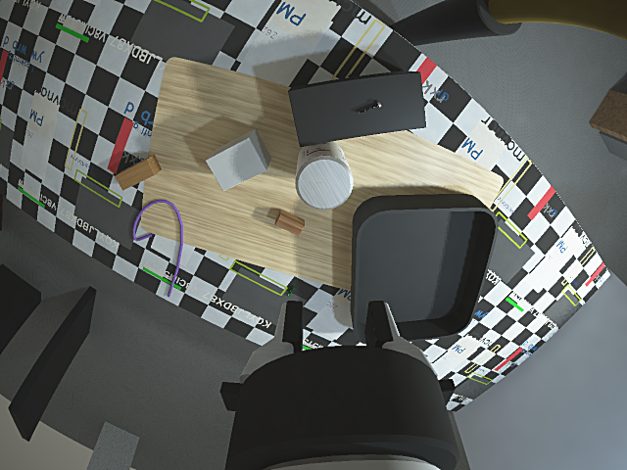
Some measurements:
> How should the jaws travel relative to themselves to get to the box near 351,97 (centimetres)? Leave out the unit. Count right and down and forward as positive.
+3.3, -8.4, +29.6
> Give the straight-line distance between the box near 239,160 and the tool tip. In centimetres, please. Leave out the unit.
32.5
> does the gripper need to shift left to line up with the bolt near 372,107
no
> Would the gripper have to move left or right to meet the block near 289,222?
left
